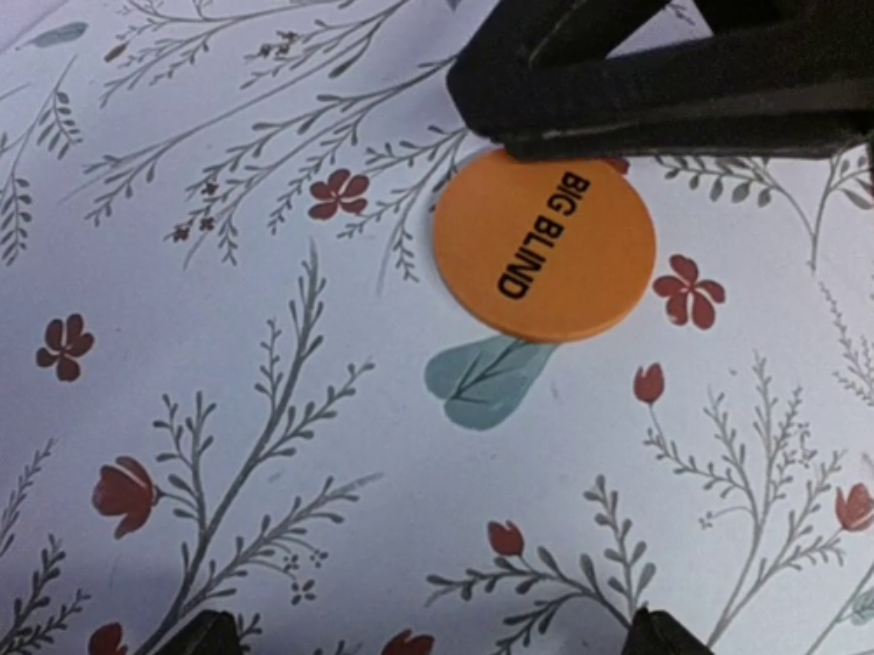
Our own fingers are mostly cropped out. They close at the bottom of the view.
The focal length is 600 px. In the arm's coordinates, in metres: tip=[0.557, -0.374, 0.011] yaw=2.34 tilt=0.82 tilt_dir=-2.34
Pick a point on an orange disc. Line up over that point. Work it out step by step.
Orange disc: at (544, 247)
Spot straight below the gripper: (435, 642)
Error right in the image ≈ 0.023 m
Error up in the image ≈ 0.077 m
Image right, in the arm's axes = (cos(yaw), sin(yaw)) = (cos(2.34), sin(2.34)) = (-0.696, 0.718)
Image up, in the arm's axes = (-sin(yaw), cos(yaw)) = (-0.718, -0.696)
Move = error right × image right + error up × image up = 0.023 × (-0.696, 0.718) + 0.077 × (-0.718, -0.696) = (-0.071, -0.037) m
Target = tip + move = (0.557, -0.374) + (-0.071, -0.037) = (0.486, -0.411) m
Distance to move = √((-0.071)² + (-0.037)²) = 0.080 m
Already lined up (within 0.02 m)? 0.080 ≥ 0.02, so no
